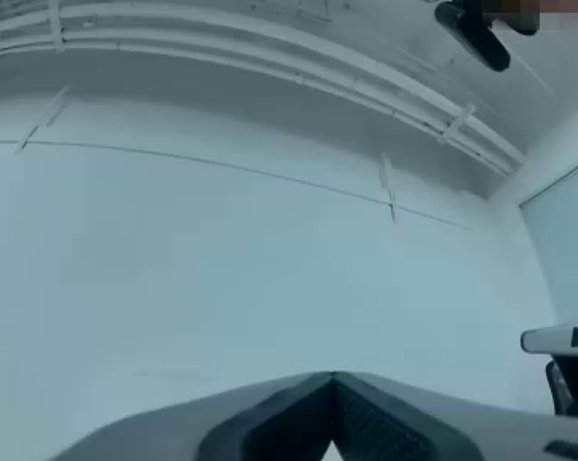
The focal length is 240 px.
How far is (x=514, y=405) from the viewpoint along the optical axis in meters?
0.891

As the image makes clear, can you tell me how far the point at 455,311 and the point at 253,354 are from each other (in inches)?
45.10

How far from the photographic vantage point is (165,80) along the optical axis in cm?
147.0

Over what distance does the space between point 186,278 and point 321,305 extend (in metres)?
0.567

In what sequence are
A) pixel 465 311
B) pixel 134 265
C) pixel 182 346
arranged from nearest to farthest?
pixel 182 346 < pixel 134 265 < pixel 465 311

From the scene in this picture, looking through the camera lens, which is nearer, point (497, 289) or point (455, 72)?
point (497, 289)

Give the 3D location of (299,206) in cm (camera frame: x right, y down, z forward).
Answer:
(5.1, -12.1, 121.4)

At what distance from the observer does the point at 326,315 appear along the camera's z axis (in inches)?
38.31

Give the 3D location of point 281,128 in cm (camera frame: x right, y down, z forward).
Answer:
(-5.5, -64.7, 149.2)

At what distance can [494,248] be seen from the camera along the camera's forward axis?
1.529 meters

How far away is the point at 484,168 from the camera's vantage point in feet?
6.138

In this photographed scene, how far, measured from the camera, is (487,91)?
173.3cm

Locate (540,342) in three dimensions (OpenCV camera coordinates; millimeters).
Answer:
(246, 107, 144)

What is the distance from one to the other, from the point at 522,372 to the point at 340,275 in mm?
1581

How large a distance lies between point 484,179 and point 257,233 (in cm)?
222.2

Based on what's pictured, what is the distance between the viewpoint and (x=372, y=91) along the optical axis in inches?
51.24

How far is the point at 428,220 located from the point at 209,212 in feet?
4.328

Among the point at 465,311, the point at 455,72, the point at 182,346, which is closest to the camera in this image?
the point at 182,346

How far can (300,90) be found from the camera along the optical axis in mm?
1783

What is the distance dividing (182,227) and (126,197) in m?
0.311

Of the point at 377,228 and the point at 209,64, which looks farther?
the point at 209,64

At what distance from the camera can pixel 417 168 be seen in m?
1.696

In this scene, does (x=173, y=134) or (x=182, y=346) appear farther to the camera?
(x=173, y=134)
